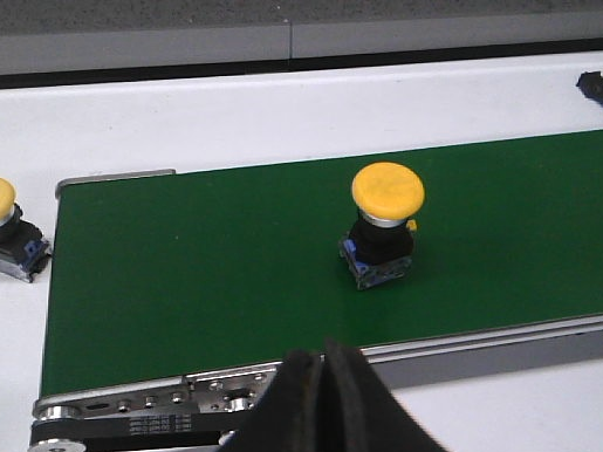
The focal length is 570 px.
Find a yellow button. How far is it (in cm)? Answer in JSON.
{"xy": [386, 190], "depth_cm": 29.6}
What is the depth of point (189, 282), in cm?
34.9
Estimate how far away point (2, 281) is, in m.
0.422
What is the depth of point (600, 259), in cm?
36.9
